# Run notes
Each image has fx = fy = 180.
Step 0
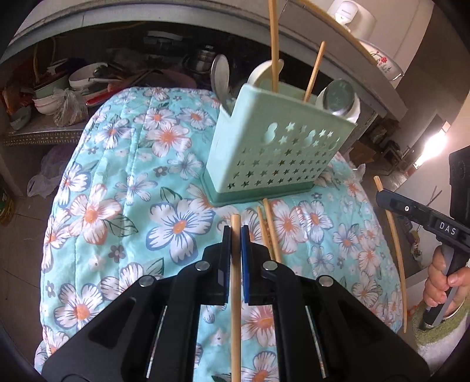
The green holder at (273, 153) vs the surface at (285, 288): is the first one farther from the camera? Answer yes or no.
yes

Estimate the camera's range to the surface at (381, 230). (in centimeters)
around 30.6 cm

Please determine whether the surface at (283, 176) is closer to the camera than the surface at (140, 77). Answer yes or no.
yes

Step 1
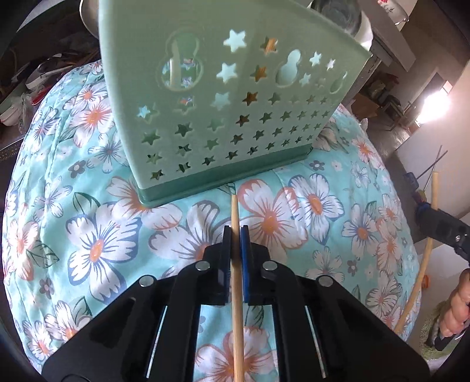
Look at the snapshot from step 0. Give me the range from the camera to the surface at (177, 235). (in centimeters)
around 17.3 cm

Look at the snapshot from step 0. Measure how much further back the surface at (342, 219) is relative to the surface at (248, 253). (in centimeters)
around 18.6 cm

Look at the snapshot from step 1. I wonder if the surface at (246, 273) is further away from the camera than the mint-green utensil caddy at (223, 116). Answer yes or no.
no

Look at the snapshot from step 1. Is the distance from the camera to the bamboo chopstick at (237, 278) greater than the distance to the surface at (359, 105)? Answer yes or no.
no

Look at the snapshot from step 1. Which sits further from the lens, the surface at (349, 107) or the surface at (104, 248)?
the surface at (349, 107)

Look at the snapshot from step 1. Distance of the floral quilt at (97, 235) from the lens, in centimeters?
around 10.1 cm

